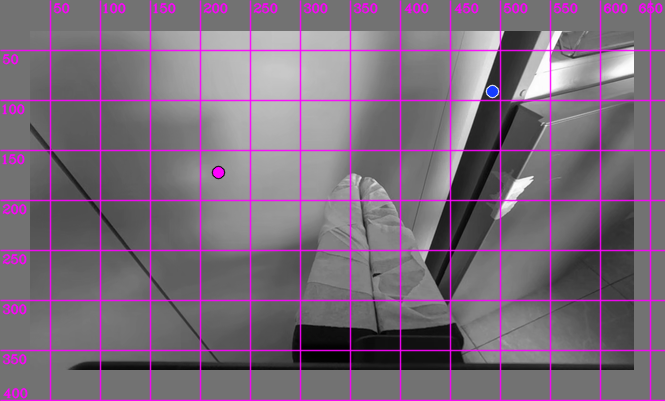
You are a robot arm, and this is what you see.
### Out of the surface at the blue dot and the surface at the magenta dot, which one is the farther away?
The surface at the blue dot.

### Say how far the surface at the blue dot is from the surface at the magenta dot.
42.2 cm.

